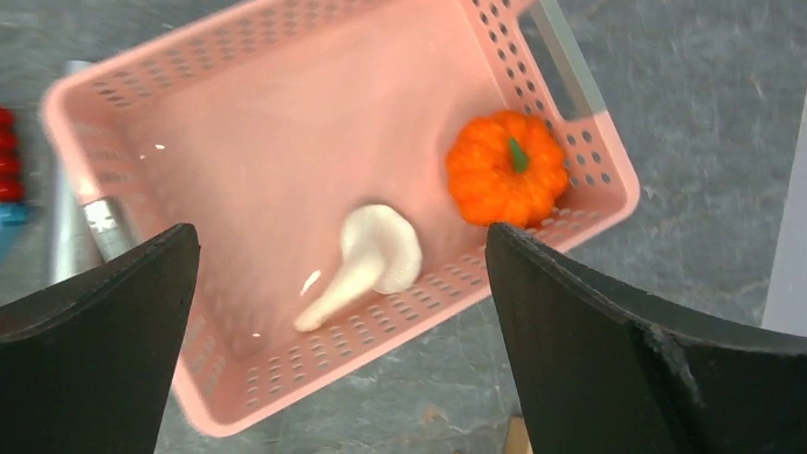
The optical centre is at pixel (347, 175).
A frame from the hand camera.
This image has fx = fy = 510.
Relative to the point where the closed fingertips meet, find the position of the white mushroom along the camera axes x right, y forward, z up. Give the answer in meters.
(0.024, 0.198, -0.028)
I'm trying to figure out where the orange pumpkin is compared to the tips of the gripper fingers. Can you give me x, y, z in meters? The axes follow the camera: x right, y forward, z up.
(0.104, 0.178, 0.020)
